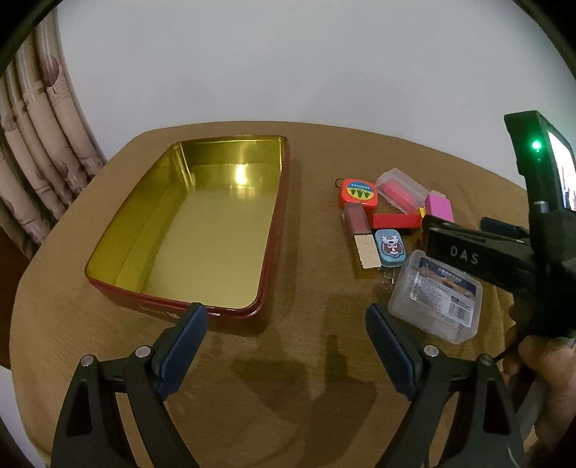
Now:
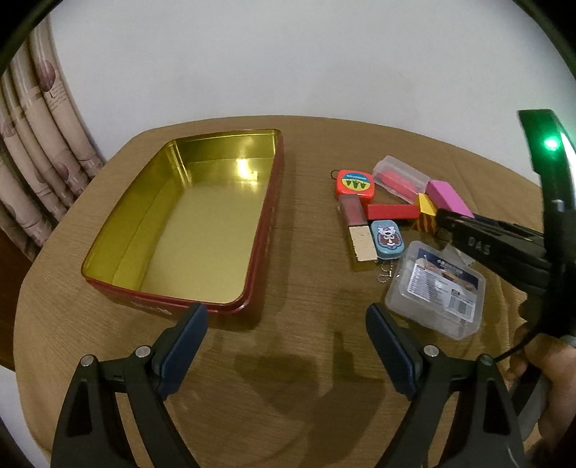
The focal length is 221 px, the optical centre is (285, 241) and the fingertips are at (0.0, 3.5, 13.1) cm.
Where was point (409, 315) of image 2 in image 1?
[410, 319]
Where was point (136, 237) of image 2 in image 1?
[140, 239]
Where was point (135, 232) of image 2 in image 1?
[138, 234]
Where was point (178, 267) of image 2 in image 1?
[183, 271]
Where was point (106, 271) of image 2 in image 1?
[109, 273]
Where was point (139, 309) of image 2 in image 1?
[143, 311]
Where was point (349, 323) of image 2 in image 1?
[350, 328]
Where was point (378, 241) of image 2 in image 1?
[382, 249]
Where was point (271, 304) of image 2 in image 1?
[279, 310]
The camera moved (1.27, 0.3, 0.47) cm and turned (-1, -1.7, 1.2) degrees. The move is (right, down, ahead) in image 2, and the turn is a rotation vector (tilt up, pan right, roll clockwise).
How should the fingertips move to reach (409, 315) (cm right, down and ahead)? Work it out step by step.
Same point in image 1: (410, 319)
Lens distortion: too large to triangulate
Depth ≈ 16.5 cm
Right of the camera ≈ 11.0 cm
Down from the camera ≈ 6.5 cm
From the fingertips = (right, down, depth) − fingertips = (11.0, 6.5, 16.5) − (0.0, 3.5, 13.1) = (11.0, 3.0, 3.4) cm
Is that point where the fingertips would close? no
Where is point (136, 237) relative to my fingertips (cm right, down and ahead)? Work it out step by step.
Same point in image 1: (140, 239)
Lens distortion: too large to triangulate
Depth ≈ 21.8 cm
Right of the camera ≈ -17.5 cm
Down from the camera ≈ -0.5 cm
From the fingertips = (right, down, depth) − fingertips = (-17.5, -0.5, 21.8) − (0.0, 3.5, 13.1) = (-17.5, -4.0, 8.7) cm
Is that point where the fingertips would close? no
